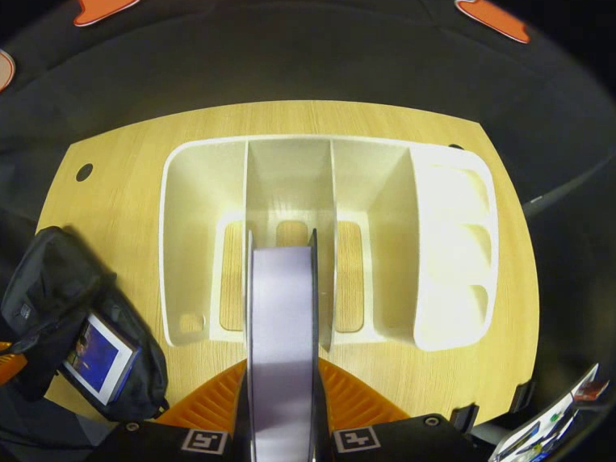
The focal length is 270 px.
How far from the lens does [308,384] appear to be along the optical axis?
104 millimetres

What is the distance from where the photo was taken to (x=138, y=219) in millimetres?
398

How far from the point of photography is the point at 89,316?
283mm

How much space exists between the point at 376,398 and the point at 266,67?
1.663 ft

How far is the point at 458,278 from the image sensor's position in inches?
8.60

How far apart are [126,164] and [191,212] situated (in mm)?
325

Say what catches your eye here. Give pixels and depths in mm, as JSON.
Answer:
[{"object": "white bookshelf", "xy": [451, 245], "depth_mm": 227}]

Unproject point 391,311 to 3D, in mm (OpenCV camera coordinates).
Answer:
(100, 102, 280)

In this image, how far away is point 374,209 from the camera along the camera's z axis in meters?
0.36

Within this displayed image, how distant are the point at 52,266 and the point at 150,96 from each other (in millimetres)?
420

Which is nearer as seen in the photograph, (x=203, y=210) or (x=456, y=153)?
(x=456, y=153)

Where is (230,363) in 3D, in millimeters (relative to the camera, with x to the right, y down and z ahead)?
(-106, 211, 313)

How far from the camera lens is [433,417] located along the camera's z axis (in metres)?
0.06

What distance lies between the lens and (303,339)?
0.11 m

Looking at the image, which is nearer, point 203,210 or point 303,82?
point 203,210

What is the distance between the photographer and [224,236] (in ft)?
1.25

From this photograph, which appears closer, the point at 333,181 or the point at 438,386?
the point at 333,181

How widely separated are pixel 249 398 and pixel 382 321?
0.26 metres
